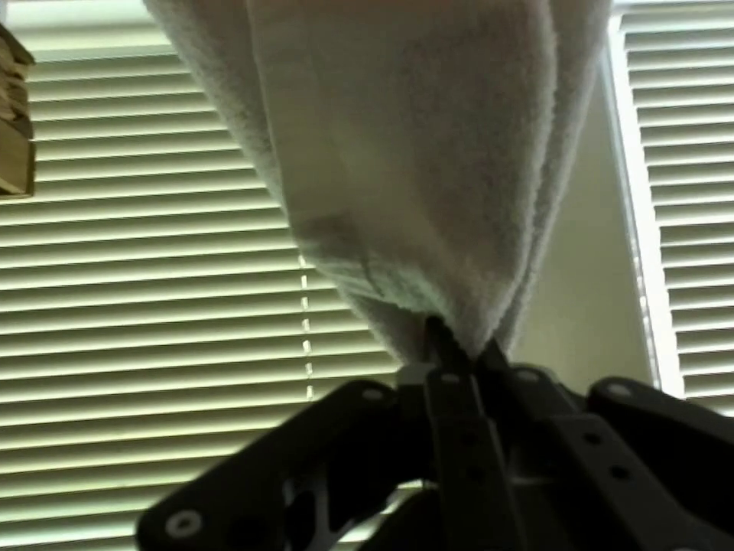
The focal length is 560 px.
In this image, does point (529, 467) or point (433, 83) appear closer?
point (529, 467)

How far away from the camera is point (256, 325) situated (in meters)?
0.488

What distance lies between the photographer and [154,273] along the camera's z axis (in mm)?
489

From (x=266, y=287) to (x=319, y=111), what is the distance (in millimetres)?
367

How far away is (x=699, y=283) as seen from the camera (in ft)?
1.654

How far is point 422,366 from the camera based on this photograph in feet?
0.470

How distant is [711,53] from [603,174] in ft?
0.609

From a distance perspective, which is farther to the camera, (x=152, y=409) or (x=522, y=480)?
(x=152, y=409)

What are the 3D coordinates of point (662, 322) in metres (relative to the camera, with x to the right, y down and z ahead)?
(0.256, 0.041, 0.490)

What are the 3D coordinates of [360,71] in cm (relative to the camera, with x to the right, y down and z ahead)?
(-0.2, -4.9, 13.5)

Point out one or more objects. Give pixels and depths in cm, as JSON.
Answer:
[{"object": "towel", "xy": [410, 138], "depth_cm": 13.8}]

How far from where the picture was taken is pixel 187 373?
47.9 cm

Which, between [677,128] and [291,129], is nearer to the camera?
[291,129]

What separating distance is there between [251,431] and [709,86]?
525 millimetres

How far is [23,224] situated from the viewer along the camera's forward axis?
492 millimetres

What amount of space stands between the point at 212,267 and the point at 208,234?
0.030m

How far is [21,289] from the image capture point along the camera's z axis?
482 millimetres

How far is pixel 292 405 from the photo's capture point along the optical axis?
1.571 feet
